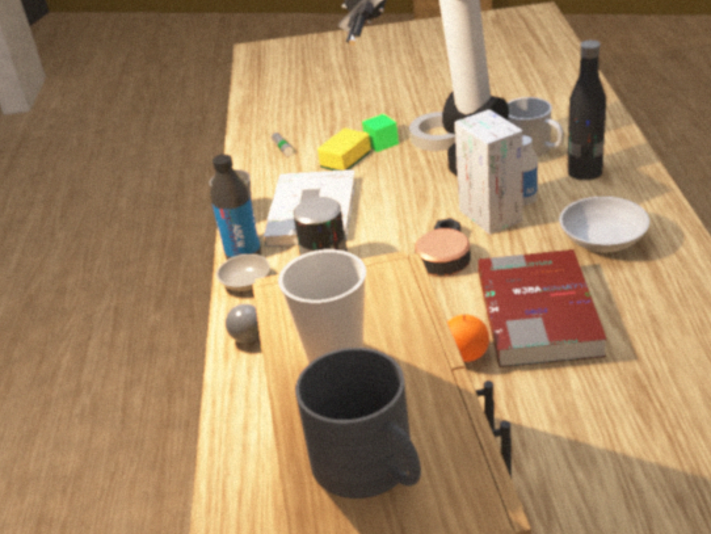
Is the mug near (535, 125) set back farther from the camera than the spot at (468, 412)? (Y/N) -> Y
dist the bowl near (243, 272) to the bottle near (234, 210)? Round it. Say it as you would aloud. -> ten centimetres
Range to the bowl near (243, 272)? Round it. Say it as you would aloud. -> one hundred forty-nine centimetres
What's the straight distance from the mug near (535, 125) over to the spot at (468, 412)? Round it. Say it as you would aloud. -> eighty-nine centimetres
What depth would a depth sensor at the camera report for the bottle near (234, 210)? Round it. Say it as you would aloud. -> one hundred forty-five centimetres
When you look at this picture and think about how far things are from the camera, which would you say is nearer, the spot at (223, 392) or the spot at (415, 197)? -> the spot at (223, 392)
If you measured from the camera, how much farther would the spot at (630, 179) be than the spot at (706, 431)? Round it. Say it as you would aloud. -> forty-seven centimetres
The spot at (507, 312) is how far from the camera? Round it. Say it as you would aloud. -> one hundred twenty-nine centimetres
